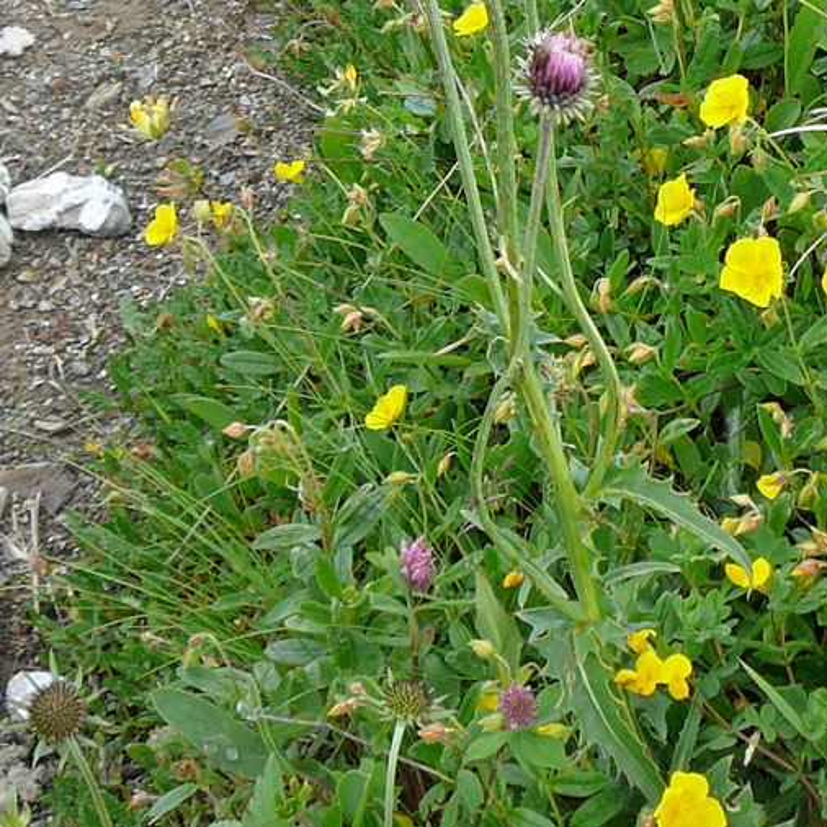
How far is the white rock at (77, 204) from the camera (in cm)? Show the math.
Opposite edges: (7, 200), (128, 208)
Physical span ≈ 7.6 cm
Span in pixels = √((128 − 7)² + (208 − 200)²) = 121 px
Focal length ≈ 1970 px
Distance = focal length × physical span / span in pixels = 1970 × 7.6 / 121 = 123.7 cm
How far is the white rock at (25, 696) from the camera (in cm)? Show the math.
Opposite edges: (46, 671), (12, 719)
Physical span ≈ 3.0 cm
Span in pixels = √((46 − 12)² + (719 − 671)²) = 59 px
Distance = focal length × physical span / span in pixels = 1970 × 3.0 / 59 = 100.2 cm
